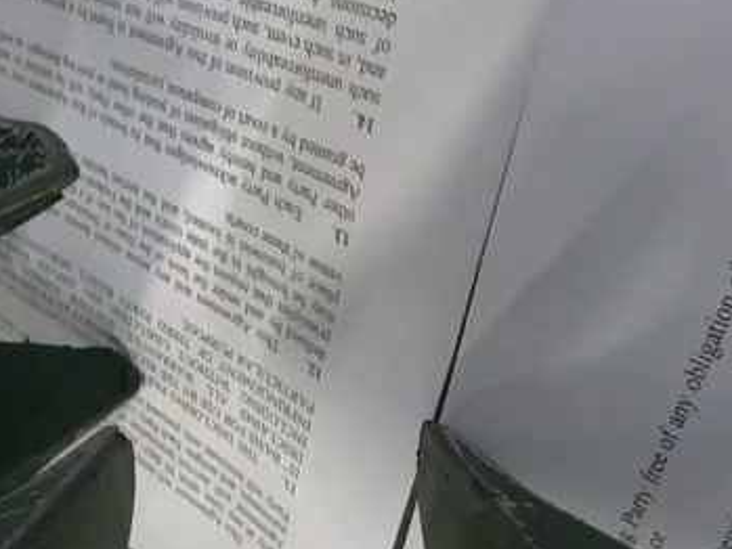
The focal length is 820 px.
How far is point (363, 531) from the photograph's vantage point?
16.3 cm

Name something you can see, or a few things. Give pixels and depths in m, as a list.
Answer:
- sheets [214,135]: 0.160 m

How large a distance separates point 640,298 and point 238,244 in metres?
0.079

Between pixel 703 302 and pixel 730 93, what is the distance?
2.7 cm

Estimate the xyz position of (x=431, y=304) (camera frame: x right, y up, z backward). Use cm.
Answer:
(1.1, -0.5, -14.0)

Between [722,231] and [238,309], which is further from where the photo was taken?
[238,309]

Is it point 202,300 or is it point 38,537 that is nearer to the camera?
point 38,537

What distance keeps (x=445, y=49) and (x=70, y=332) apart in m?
0.131

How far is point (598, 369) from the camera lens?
0.125m

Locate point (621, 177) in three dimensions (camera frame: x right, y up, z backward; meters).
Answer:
(0.035, 0.013, -0.116)

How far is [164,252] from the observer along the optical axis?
0.585 ft

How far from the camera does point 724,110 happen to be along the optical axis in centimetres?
10.6

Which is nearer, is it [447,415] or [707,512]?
[707,512]

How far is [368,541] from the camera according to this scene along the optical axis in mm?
162

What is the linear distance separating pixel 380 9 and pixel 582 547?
8.5cm

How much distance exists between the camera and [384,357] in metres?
0.149

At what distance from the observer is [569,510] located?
134 mm

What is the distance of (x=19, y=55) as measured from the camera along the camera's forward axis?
7.57 inches
